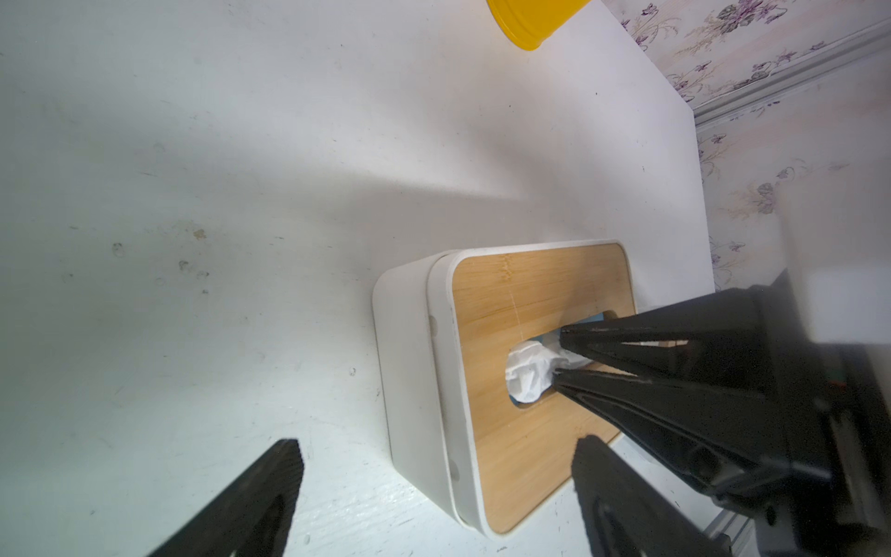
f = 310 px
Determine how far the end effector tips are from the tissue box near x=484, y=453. roughly 0.047 m
